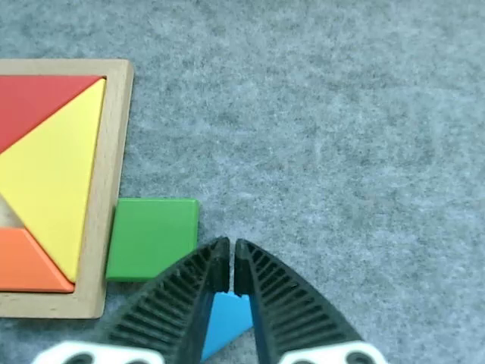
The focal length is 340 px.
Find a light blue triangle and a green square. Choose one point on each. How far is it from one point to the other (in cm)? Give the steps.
Light blue triangle: at (231, 318), depth ~ 13.6 cm
Green square: at (154, 234), depth ~ 14.5 cm
Offset across the image ~ 4.6 cm
Depth offset = 14.5 - 13.6 = 0.9 cm
Total distance = sqrt(offset across the image**2 + depth offset**2) = sqrt(4.6**2 + 0.9**2) = 4.7 cm
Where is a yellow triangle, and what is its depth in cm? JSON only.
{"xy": [46, 168], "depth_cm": 15.2}
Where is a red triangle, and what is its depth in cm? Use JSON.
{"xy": [32, 98], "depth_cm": 16.3}
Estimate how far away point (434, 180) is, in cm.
16.1
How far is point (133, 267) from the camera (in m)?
0.141
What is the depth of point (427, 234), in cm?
15.3
